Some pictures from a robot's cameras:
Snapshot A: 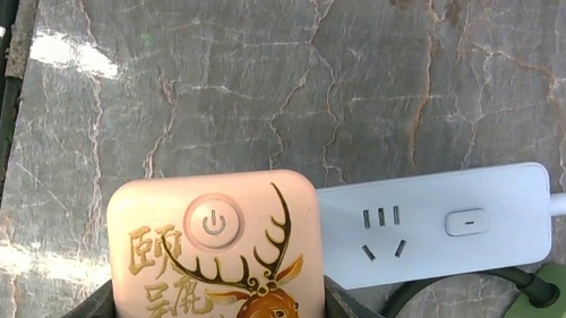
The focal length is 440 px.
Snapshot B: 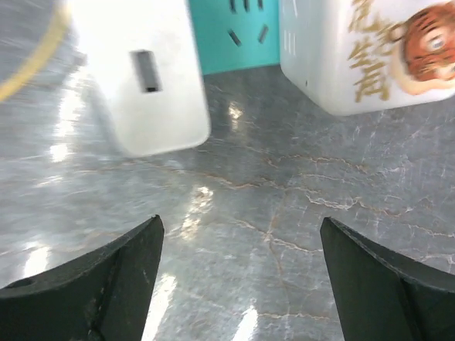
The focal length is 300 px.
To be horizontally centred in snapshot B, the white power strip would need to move right.
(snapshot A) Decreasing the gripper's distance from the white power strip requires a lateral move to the right.
